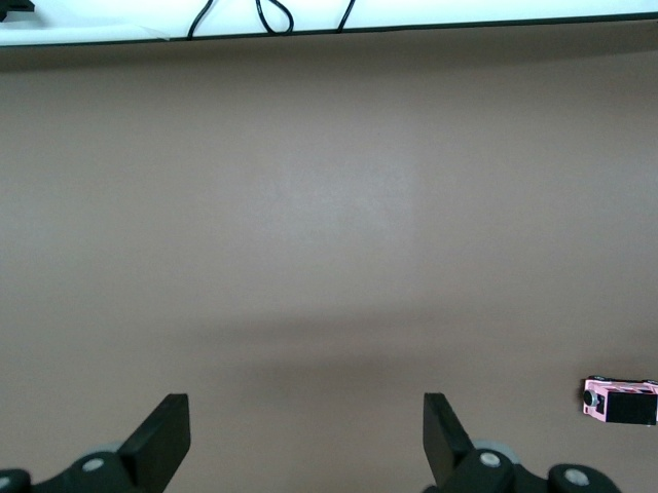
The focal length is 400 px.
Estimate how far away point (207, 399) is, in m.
0.58
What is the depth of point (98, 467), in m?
0.10
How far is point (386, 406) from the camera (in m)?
0.58
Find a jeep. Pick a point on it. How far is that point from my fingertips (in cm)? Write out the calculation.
Where the fingertips would meet: pixel (307, 401), depth ≈ 16.4 cm
Jeep: pixel (620, 401), depth ≈ 53.3 cm
Forward = object depth − fingertip depth = 53.3 − 16.4 = 36.9 cm
Right of the fingertips ≈ 39.9 cm
Down from the fingertips ≈ 14.0 cm
Straight-line distance = √(forward² + right² + down²) = √(36.9² + 39.9² + 14.0²) = 56.1 cm
